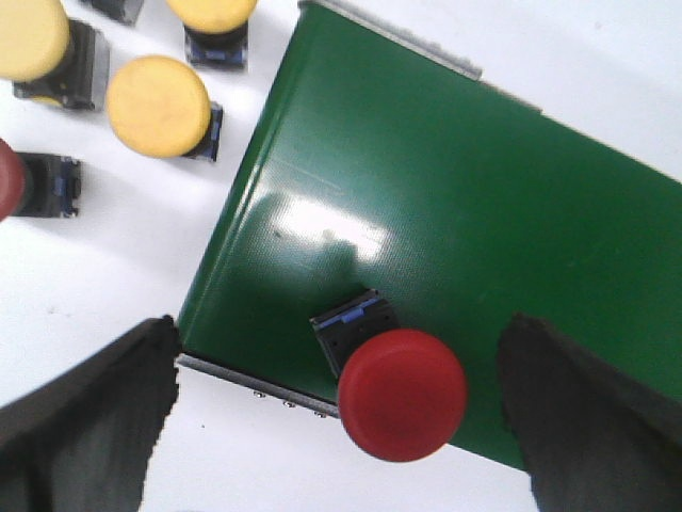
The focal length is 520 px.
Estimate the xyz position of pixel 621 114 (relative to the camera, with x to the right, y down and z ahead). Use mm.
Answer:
(166, -70, 313)

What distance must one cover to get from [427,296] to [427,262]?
0.014m

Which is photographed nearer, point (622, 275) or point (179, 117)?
point (179, 117)

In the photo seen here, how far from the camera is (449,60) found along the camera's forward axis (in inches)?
8.72

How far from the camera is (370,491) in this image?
0.989ft

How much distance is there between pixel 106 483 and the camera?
0.082 m

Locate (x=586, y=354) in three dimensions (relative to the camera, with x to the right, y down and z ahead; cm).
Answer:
(4.4, 2.2, 9.4)

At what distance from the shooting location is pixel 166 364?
10.8 cm

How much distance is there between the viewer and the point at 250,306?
215mm

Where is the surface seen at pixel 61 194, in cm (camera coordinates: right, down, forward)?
(-12.8, -1.7, 23.9)

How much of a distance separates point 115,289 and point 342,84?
0.158 meters

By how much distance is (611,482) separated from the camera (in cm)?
7.5

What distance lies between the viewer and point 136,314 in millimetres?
274

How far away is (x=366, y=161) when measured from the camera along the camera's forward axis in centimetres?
22.0

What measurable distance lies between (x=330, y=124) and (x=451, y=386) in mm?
113

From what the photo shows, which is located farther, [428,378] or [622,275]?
[622,275]

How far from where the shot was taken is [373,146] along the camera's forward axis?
0.220 meters

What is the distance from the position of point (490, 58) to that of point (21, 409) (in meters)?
0.286

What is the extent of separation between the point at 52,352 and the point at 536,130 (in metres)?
0.259

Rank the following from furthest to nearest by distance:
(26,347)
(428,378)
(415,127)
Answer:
(26,347) → (415,127) → (428,378)

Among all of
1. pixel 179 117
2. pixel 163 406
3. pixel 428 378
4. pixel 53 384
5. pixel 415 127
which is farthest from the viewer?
pixel 415 127

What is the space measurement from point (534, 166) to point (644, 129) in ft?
0.433
